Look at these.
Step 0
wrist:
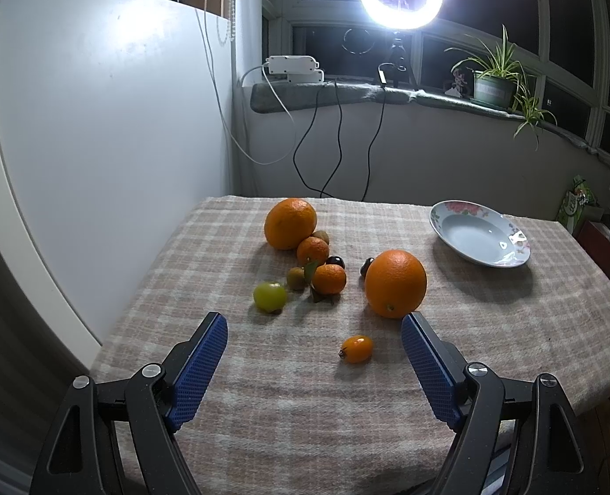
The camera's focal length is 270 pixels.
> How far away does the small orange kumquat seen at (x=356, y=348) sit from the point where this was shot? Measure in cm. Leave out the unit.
22.0
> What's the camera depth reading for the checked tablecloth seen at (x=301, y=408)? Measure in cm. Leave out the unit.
19.2
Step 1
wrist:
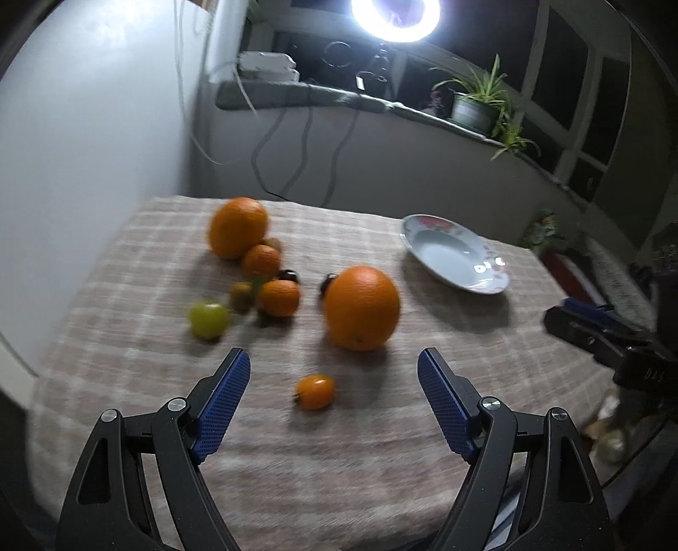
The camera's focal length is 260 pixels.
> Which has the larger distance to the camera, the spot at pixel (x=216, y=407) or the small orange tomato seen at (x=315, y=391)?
small orange tomato seen at (x=315, y=391)
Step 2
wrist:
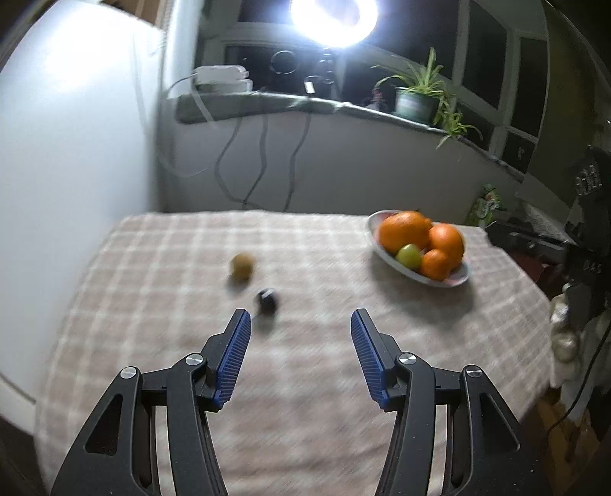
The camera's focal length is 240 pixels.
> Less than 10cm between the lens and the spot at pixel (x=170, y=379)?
yes
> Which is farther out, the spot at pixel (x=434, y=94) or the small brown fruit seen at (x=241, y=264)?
spot at pixel (x=434, y=94)
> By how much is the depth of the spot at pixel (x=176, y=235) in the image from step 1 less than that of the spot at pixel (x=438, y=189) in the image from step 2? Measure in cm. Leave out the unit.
45.6
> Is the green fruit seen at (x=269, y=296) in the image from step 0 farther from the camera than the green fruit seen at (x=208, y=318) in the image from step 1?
yes
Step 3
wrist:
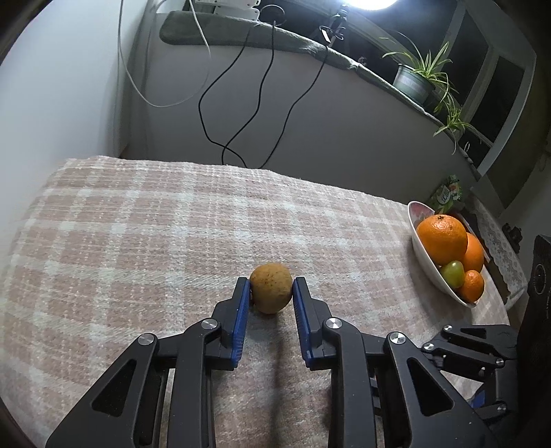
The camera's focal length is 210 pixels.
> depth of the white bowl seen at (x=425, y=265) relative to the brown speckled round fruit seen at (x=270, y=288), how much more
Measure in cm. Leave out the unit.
7.8
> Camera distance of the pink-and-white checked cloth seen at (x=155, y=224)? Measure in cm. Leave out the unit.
14.0
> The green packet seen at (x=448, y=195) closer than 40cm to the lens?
no
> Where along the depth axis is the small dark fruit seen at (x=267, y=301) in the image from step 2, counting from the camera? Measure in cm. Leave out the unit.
22.3
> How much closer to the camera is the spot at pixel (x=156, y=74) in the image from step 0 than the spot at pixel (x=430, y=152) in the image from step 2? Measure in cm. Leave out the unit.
34.3
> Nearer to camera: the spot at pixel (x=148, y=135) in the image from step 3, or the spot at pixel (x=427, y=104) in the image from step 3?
spot at pixel (x=148, y=135) in the image from step 3
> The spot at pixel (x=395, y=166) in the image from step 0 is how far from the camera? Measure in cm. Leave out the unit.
70.3
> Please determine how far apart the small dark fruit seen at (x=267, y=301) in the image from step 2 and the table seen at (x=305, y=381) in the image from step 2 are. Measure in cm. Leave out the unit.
8.6
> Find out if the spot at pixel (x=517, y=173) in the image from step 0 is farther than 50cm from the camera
yes
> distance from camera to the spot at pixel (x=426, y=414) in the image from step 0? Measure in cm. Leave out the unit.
17.8
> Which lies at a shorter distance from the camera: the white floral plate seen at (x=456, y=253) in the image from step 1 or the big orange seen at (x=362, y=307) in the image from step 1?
big orange
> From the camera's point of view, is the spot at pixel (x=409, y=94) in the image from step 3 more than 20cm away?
yes
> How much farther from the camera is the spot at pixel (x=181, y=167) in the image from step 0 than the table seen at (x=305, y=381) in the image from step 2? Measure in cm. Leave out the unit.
26.4
